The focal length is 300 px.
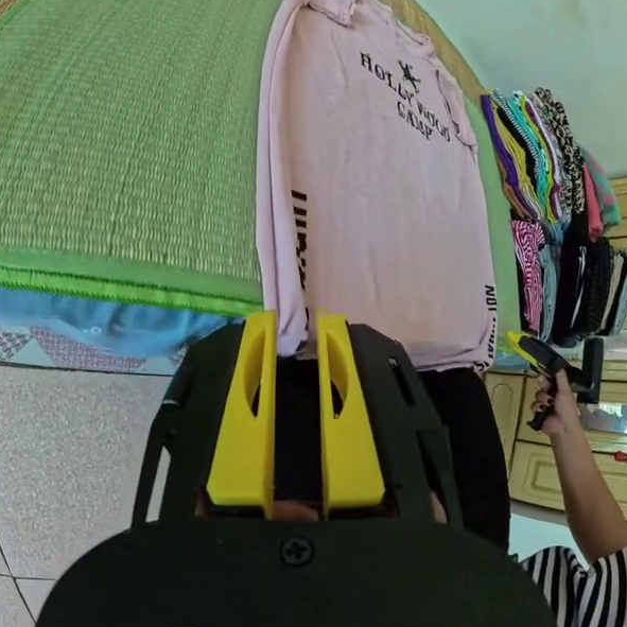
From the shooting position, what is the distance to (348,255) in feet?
1.216

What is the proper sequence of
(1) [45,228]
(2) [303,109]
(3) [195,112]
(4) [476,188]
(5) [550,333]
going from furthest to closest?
(5) [550,333] > (4) [476,188] > (2) [303,109] > (3) [195,112] > (1) [45,228]

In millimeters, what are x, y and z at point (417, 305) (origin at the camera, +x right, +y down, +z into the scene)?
(167, -15, 465)

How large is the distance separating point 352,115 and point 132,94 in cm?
31.6

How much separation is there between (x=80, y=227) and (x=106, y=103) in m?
0.127

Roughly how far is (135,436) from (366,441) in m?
0.967

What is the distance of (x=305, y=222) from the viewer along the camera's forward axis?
13.01 inches

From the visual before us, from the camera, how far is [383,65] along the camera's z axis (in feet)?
1.553

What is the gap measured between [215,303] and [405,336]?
0.297 meters

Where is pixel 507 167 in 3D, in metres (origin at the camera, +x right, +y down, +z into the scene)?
(0.733, -0.553, 0.915)

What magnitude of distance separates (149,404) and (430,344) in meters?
0.811

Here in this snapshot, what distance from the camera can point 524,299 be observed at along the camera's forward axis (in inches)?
38.08

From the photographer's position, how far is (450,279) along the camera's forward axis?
548 mm

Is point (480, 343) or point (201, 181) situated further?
point (480, 343)

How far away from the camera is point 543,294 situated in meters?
1.224

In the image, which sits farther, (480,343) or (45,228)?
(480,343)

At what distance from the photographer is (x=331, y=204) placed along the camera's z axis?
0.360 meters

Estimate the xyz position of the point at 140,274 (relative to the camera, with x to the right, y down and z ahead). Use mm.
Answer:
(-139, -33, 216)

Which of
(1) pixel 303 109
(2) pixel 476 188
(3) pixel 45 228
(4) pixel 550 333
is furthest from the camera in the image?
(4) pixel 550 333

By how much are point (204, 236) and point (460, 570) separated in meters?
0.276

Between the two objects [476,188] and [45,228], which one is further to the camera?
[476,188]

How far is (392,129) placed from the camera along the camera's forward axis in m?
0.462

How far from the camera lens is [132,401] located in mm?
778
